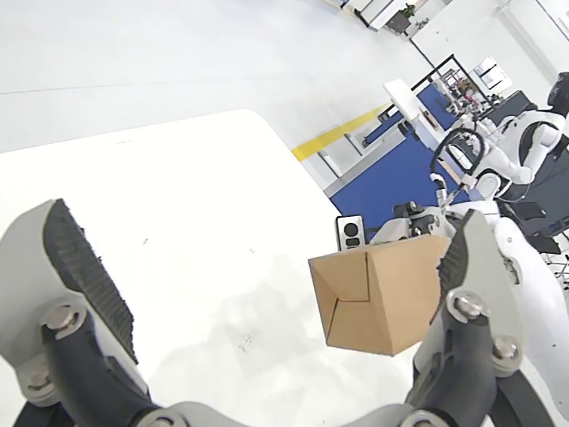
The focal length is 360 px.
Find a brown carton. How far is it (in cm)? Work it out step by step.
Position in the image: (375, 293)
Endpoints: (377, 245), (397, 353)
Size in the image = sqrt((397 - 377)^2 + (353 - 245)^2) = 110 px
Actual size ≈ 8.0 cm
Depth = focal length * actual size / size in the image = 360 * 8.0 / 110 = 26.2 cm
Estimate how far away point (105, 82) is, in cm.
150.9
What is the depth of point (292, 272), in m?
0.559
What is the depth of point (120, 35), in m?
1.768
